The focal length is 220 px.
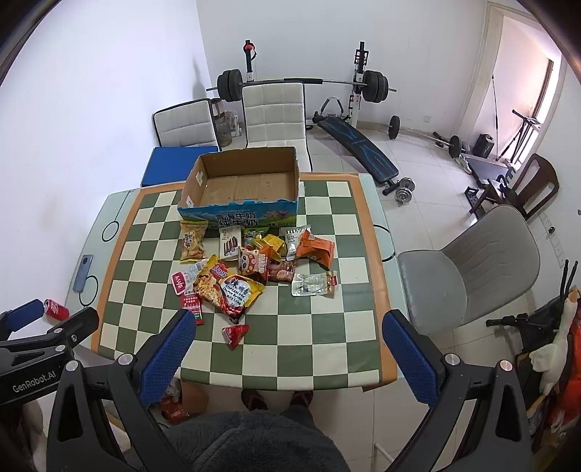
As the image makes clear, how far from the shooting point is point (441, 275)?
789 mm

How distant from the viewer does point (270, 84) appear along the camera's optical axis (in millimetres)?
1049

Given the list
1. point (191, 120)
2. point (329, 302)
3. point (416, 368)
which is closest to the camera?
point (416, 368)

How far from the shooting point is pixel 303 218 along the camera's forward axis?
63.3 cm

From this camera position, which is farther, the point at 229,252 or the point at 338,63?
the point at 338,63

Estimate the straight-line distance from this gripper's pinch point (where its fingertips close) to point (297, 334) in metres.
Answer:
0.370

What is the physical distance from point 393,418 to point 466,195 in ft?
6.542

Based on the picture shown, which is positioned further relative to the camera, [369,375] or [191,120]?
[191,120]

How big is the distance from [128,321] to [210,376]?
0.283 m

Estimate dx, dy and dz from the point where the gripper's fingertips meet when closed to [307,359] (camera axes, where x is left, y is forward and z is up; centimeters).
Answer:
(-4.0, 30.3, -20.3)

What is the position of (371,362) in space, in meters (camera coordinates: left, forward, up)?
(-0.183, 0.419, -0.254)

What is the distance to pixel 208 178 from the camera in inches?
28.61

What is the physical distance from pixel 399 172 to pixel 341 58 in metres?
1.200

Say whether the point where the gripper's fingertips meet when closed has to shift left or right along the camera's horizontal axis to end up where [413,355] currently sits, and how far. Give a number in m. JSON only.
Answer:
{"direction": "right", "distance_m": 0.053}

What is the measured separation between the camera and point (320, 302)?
1.639 ft

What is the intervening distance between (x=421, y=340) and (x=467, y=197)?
7.633 feet

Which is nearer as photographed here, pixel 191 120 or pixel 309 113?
pixel 191 120

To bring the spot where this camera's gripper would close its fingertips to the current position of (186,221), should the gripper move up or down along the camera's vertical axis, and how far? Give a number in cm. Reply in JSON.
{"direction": "up", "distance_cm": 10.3}

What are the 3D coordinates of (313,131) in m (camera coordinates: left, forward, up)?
(-0.268, 2.117, 1.189)

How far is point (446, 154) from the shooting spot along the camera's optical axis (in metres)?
2.006

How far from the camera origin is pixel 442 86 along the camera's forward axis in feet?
4.960

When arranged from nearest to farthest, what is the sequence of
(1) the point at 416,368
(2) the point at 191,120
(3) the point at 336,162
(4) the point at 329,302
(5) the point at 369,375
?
(1) the point at 416,368 → (5) the point at 369,375 → (4) the point at 329,302 → (2) the point at 191,120 → (3) the point at 336,162

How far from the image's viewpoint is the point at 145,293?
0.518m

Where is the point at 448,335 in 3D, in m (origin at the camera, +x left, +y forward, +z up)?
(-0.951, 0.998, -0.529)

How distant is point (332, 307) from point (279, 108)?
1195mm

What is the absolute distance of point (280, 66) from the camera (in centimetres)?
155.3

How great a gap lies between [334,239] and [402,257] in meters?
0.434
